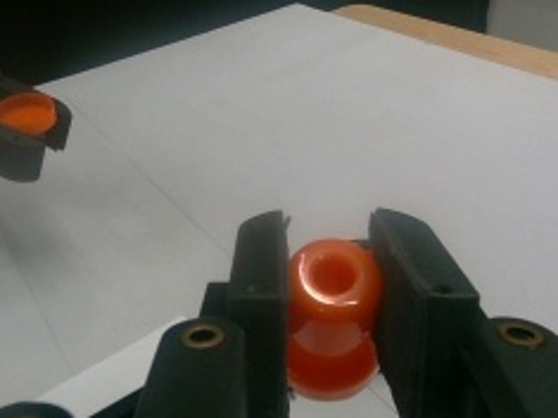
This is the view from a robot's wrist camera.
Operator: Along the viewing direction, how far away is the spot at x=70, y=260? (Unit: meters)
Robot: 0.277 m
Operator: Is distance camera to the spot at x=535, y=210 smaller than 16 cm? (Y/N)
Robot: N
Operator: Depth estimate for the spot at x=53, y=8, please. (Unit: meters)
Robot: 0.570 m
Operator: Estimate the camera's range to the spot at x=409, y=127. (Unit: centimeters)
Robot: 35.8 cm
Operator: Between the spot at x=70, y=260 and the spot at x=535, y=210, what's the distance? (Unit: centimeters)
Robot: 25.1 cm
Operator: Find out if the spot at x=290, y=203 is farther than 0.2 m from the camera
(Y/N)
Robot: Y
